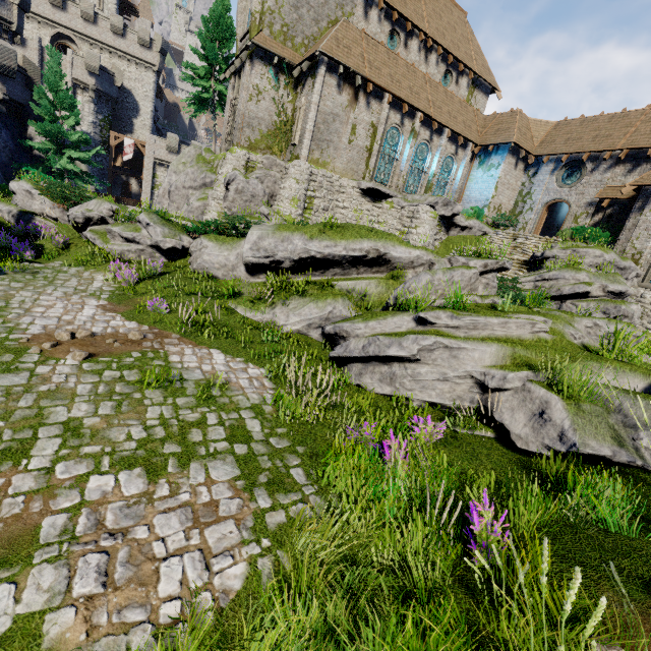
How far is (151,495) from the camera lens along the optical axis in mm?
3863

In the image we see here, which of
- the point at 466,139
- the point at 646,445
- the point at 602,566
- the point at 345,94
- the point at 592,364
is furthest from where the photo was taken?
the point at 466,139

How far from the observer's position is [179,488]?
4051mm

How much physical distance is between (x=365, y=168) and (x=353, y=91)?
4.50 m

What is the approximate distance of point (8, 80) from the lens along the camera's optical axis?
80.3 feet

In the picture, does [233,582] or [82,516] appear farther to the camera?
[82,516]

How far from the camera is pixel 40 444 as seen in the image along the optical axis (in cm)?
421

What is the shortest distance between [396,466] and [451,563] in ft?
4.52

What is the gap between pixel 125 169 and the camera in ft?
154

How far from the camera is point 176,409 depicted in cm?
554

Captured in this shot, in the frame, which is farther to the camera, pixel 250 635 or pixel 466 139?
pixel 466 139

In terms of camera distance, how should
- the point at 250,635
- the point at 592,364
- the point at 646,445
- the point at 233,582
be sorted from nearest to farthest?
the point at 250,635
the point at 233,582
the point at 646,445
the point at 592,364

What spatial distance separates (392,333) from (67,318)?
7961 millimetres

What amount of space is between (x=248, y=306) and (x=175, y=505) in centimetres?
755

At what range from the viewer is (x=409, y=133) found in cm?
2341

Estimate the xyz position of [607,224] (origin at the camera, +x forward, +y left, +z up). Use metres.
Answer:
(20.12, -17.45, 6.26)

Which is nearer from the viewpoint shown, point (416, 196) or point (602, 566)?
point (602, 566)

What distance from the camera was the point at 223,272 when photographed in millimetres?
12930

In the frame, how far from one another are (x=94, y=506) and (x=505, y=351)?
712 centimetres

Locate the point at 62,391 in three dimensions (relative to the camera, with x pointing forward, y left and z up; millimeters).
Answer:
(5309, 4288, -1070)

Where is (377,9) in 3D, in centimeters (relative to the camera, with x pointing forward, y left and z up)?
(2212, -356, 2147)

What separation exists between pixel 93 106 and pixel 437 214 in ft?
150

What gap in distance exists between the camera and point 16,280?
9.53m
